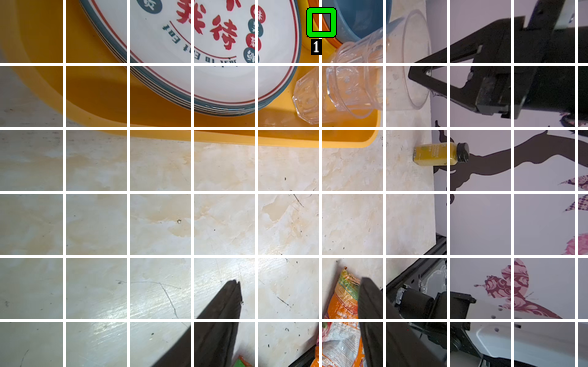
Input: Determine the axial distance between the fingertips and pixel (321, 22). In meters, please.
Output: 0.228m.
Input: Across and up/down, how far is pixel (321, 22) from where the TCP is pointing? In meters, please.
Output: Right by 0.033m, then up by 0.130m.
